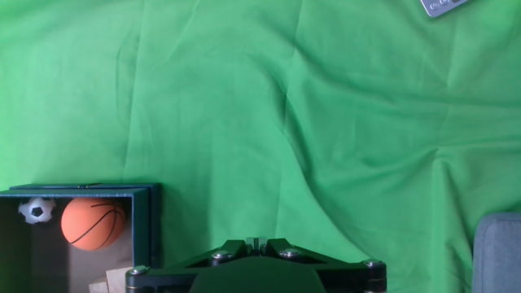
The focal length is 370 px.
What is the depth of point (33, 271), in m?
0.418
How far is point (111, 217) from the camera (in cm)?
36.9
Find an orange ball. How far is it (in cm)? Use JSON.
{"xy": [93, 223], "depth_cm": 35.4}
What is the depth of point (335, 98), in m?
0.425
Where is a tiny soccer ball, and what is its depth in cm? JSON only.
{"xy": [36, 211], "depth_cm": 37.8}
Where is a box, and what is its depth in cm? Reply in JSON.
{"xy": [142, 236], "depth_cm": 35.5}
